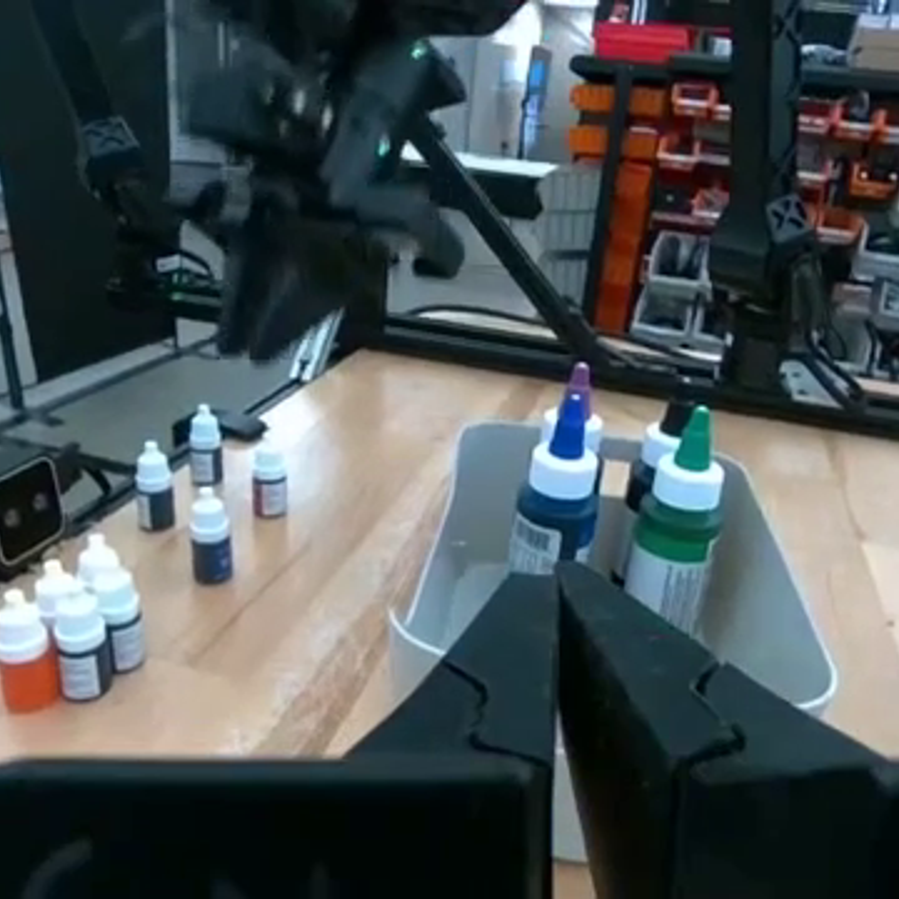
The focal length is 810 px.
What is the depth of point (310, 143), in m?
0.38
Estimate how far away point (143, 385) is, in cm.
271.5
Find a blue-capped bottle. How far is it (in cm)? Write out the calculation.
Location: (555, 508)
Edge pixels: (529, 480), (593, 489)
Apparent size = √((593 − 529)² + (489 − 480)²) = 65 px
Real size ≈ 2.7 cm
Distance = focal length × real size / apparent size = 810 × 2.7 / 65 = 33.6 cm
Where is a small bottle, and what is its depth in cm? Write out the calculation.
Location: (23, 650)
Edge pixels: (14, 591), (34, 709)
Apparent size = √((34 − 14)² + (709 − 591)²) = 120 px
Real size ≈ 4.6 cm
Distance = focal length × real size / apparent size = 810 × 4.6 / 120 = 31.0 cm
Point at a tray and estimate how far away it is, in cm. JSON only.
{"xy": [755, 625], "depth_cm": 30.6}
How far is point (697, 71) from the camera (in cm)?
214.6
